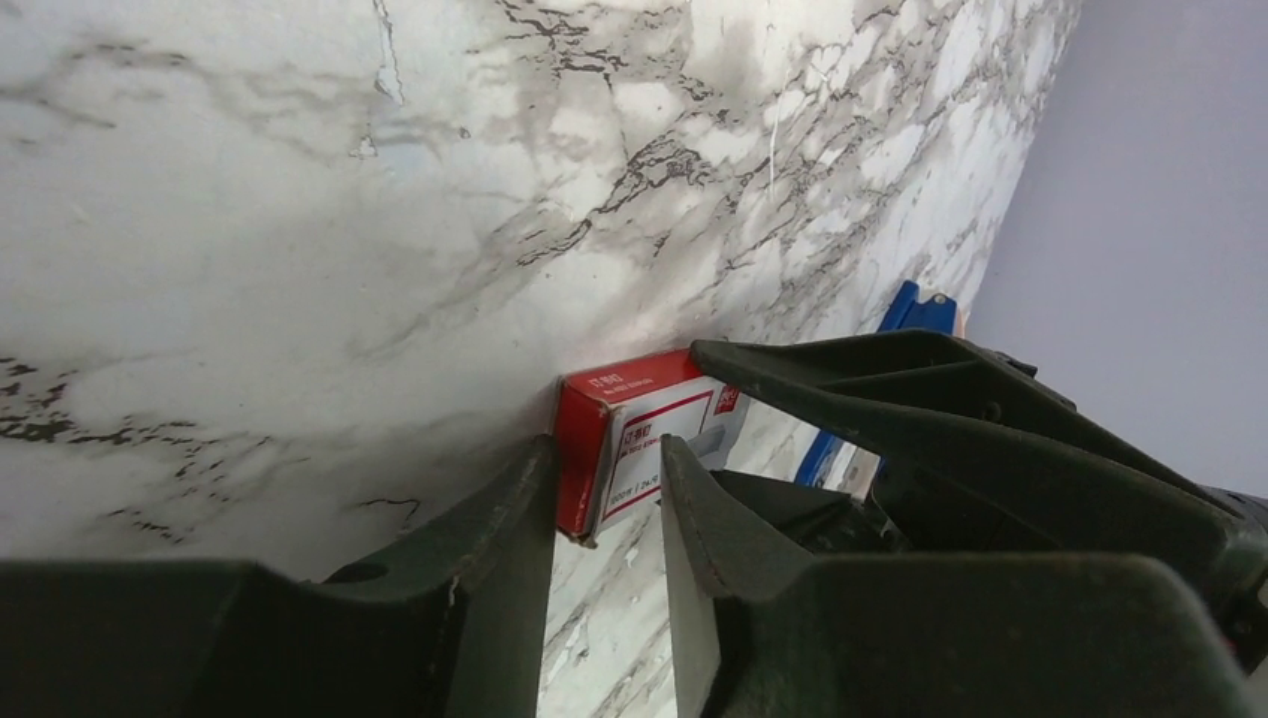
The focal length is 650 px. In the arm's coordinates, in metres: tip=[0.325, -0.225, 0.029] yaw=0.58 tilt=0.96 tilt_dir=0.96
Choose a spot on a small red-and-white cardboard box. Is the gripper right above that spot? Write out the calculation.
Small red-and-white cardboard box: at (640, 400)
Spot straight below the gripper: (607, 448)
Error right in the image ≈ 0.012 m
Error up in the image ≈ 0.008 m
Image right, in the arm's axes = (cos(yaw), sin(yaw)) = (cos(0.58), sin(0.58)) = (0.836, 0.548)
Image up, in the arm's axes = (-sin(yaw), cos(yaw)) = (-0.548, 0.836)
Move = error right · image right + error up · image up = 0.012 · (0.836, 0.548) + 0.008 · (-0.548, 0.836) = (0.006, 0.013) m
New position = tip + move = (0.325, -0.225) + (0.006, 0.013) = (0.331, -0.212) m
Distance to move = √(0.006² + 0.013²) = 0.014 m
Lined up (within 0.02 m)? 0.014 < 0.02, so yes
